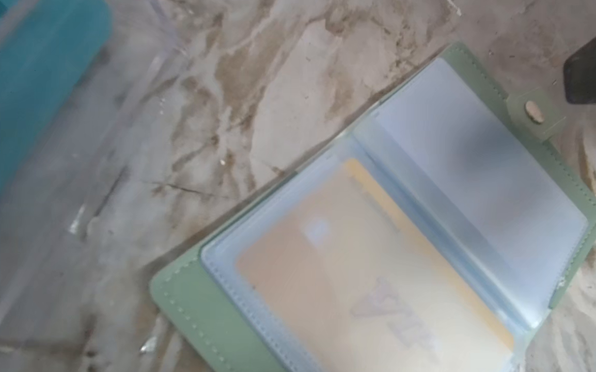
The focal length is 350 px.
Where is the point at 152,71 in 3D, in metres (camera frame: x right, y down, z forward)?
(-0.048, -0.035, 0.136)

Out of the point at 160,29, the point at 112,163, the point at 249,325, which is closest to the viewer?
the point at 249,325

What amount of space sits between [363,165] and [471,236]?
1.86 inches

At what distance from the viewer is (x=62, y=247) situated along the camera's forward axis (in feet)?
0.36

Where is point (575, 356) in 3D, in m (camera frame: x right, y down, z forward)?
(0.112, 0.064, 0.118)

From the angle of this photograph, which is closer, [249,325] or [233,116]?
[249,325]

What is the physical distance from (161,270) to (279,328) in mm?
37

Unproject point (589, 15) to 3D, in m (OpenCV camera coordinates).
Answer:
(0.173, -0.095, 0.194)

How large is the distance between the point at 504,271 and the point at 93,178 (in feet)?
0.46

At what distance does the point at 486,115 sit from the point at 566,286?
7.5cm

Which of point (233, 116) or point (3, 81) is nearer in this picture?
point (3, 81)

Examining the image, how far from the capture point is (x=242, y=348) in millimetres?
101

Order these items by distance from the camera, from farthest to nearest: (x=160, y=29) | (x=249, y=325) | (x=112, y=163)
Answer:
(x=160, y=29), (x=112, y=163), (x=249, y=325)

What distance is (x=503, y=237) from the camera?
12.3 centimetres

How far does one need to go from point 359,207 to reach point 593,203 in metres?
0.11

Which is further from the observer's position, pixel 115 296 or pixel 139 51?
pixel 139 51

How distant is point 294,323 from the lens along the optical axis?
103 millimetres

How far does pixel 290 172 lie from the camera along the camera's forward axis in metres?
0.12

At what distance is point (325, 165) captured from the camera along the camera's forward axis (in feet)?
0.39

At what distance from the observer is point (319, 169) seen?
0.12 m

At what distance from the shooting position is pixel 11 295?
105 mm

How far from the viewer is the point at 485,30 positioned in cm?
17.4

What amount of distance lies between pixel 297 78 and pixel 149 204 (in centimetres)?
7.0
